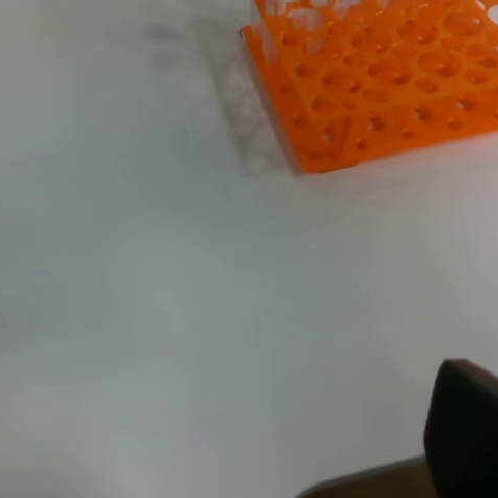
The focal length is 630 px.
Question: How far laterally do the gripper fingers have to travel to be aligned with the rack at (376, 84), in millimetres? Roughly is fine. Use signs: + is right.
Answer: +147

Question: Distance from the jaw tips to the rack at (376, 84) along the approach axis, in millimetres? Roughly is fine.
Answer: 373

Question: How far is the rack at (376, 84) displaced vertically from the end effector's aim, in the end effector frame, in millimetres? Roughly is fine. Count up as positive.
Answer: +7

